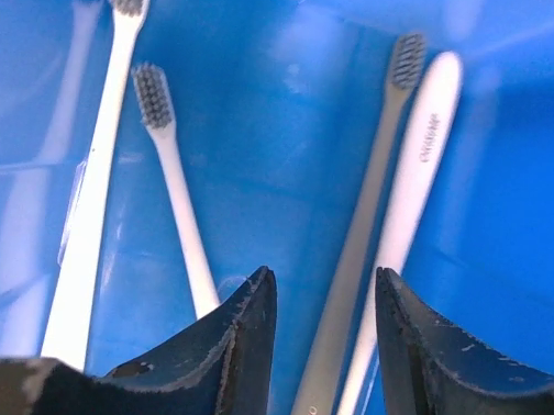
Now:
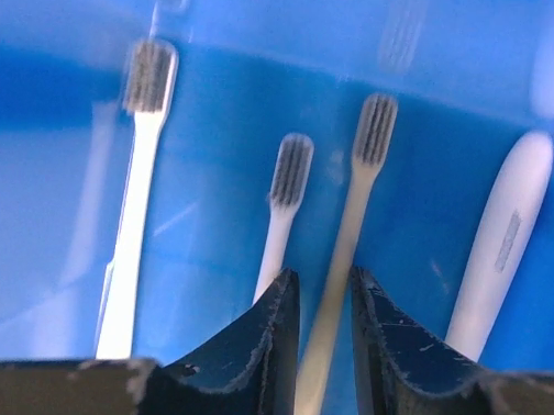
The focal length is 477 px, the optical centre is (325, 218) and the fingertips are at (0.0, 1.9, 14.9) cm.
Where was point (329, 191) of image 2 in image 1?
[287, 98]
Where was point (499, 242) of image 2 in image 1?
[423, 138]
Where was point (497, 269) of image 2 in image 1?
[423, 160]
